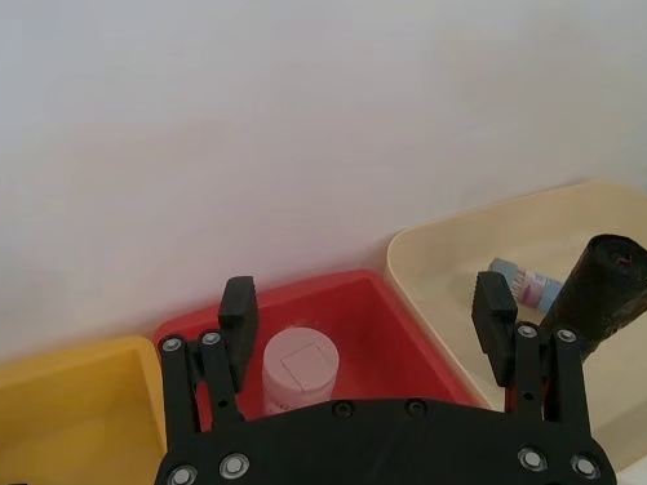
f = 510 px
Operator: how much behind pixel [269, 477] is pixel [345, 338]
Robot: ~353 millimetres.
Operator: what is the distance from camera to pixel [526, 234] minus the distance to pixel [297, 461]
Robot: ~468 millimetres.
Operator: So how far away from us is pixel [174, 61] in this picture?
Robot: ~258 millimetres.
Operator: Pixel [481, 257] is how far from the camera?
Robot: ~550 millimetres.
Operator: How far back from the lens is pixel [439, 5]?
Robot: ~326 millimetres.
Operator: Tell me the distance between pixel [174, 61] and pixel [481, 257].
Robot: ~397 millimetres.
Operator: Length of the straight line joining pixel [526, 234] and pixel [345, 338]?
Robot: ~262 millimetres.
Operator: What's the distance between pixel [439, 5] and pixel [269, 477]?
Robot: ~313 millimetres.
